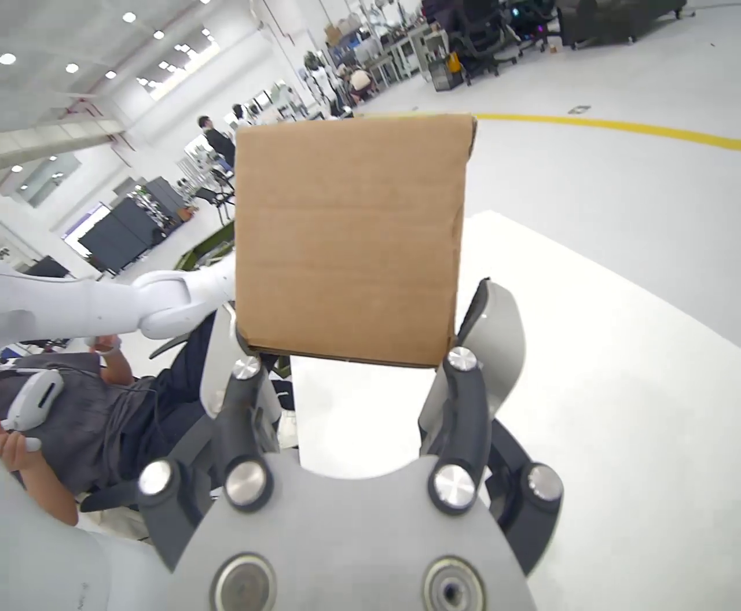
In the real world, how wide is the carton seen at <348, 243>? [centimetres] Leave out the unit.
7.8
